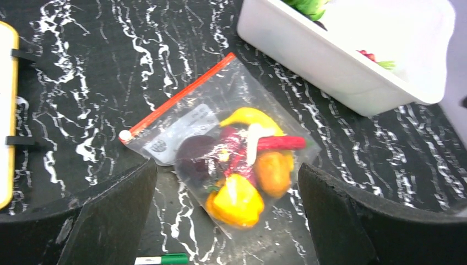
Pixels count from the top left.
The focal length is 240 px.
the yellow pepper at pixel (x=234, y=203) distance from fingertips: 21.8 cm
tool tip to the red chili at pixel (x=275, y=143) along axis: 16.4 cm
the red chili at pixel (x=275, y=143) left/right of gripper: right
